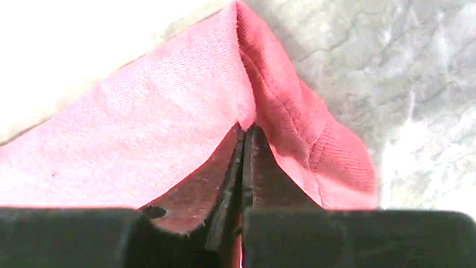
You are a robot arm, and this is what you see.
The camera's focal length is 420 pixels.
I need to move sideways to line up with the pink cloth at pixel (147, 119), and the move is 36 mm to the left.
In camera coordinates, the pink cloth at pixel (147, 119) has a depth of 152 mm.
